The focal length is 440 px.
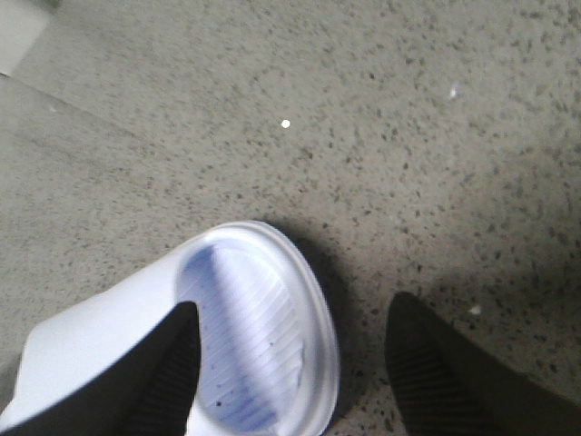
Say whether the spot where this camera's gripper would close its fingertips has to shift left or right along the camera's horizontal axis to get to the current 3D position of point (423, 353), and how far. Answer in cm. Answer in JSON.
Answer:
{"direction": "right", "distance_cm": 2.5}

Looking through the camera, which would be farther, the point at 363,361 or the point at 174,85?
the point at 174,85

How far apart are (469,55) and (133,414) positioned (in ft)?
0.521

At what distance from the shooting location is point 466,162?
155mm

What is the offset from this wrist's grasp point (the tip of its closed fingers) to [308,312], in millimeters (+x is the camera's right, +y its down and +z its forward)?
(4, 2, 27)

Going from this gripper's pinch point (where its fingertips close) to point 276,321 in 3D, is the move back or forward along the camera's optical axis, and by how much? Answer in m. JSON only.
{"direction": "forward", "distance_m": 0.047}

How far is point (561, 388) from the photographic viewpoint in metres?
0.121

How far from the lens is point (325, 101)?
20.3 cm

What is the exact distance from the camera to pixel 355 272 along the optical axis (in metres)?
0.170

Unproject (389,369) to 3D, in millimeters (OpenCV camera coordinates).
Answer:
(25, 41, 115)

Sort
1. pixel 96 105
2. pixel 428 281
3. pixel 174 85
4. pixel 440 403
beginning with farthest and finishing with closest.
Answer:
pixel 96 105
pixel 174 85
pixel 428 281
pixel 440 403

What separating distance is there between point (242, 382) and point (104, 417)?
0.101 meters

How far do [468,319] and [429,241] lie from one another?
29mm

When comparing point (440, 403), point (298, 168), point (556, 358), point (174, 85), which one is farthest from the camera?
point (174, 85)

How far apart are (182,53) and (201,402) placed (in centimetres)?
22.3

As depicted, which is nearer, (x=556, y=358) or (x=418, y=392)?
(x=418, y=392)

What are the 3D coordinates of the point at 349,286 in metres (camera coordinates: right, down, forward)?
(0.021, 0.030, 0.170)

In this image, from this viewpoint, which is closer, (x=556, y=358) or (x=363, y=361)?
(x=556, y=358)

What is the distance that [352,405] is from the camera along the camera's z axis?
156 millimetres

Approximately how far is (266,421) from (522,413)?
0.335ft

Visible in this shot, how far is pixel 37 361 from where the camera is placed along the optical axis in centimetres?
18.1

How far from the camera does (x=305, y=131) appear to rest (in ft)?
0.674

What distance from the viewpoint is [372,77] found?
191 mm

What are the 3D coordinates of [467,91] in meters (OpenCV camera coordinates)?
(0.063, -0.043, 0.163)

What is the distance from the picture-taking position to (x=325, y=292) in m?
0.176

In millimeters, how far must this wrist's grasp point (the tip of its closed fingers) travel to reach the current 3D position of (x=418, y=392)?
35

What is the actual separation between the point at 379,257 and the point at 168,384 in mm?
97
